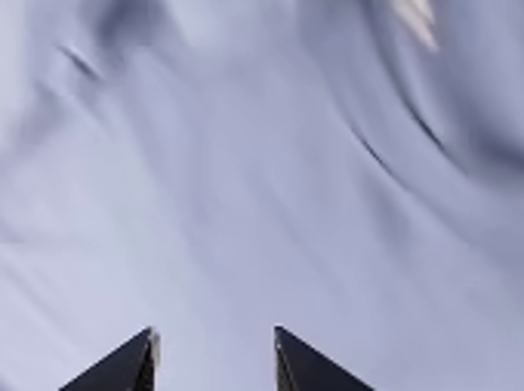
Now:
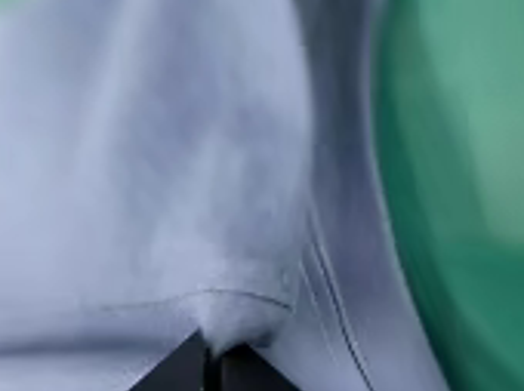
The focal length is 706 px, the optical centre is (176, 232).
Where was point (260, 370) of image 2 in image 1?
on the gripper
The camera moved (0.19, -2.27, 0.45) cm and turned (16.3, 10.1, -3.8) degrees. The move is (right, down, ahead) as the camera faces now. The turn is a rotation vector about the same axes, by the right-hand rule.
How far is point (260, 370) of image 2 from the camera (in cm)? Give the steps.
Same point in image 1: it moves with the camera, so can't triangulate
Estimated depth ≈ 16.3 cm
